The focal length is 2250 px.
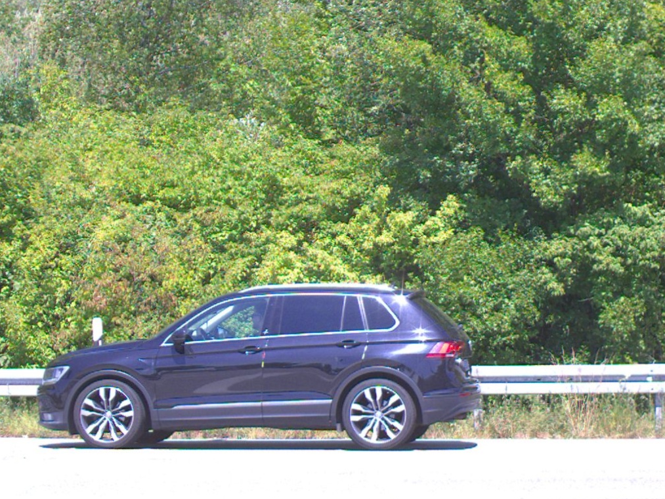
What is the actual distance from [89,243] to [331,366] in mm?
8728

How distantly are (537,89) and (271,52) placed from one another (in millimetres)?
11914

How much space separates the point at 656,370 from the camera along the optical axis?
24.5 meters

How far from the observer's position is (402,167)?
90.8 ft

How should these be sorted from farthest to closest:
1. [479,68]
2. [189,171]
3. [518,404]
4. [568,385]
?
[189,171] > [479,68] > [568,385] > [518,404]

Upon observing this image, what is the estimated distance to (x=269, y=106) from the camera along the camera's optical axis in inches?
1467

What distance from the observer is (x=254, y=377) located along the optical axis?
72.4 feet

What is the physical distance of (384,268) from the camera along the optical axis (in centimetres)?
2719

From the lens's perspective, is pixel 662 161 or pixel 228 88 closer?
pixel 662 161

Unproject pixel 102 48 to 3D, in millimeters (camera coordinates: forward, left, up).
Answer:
(40316, 4134, 3575)

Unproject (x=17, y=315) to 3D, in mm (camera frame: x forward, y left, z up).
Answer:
(28178, 3950, -818)

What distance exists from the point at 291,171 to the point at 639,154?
4.82 m

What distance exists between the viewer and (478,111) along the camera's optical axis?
27.3 metres

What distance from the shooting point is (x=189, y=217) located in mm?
30165

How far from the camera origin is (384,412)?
71.6 feet

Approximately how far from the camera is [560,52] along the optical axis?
88.1 ft

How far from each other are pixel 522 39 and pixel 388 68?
363 centimetres

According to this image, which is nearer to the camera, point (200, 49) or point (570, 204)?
point (570, 204)

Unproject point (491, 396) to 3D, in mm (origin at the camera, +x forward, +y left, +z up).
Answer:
(21745, -1534, -1416)

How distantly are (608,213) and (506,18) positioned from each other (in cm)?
281

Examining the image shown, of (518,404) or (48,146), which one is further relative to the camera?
(48,146)

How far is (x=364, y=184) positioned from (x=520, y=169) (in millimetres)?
2828

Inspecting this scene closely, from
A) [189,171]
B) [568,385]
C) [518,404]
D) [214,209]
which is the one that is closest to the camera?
[518,404]
